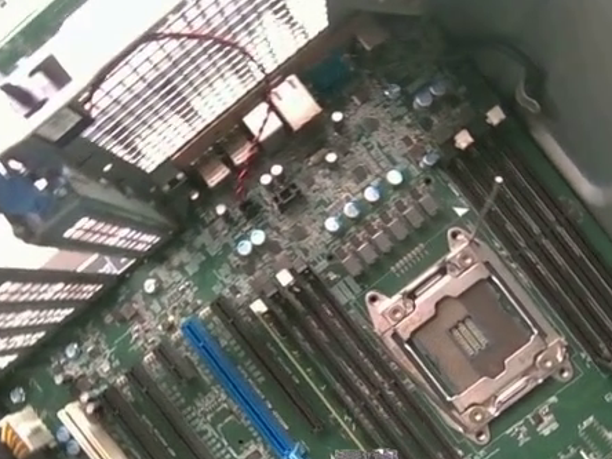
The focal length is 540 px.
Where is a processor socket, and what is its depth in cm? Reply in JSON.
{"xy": [462, 328], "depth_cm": 29.7}
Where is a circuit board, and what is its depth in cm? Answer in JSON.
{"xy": [274, 273], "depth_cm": 30.2}
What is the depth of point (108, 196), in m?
0.225
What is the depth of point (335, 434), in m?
0.303
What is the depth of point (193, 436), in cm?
30.5
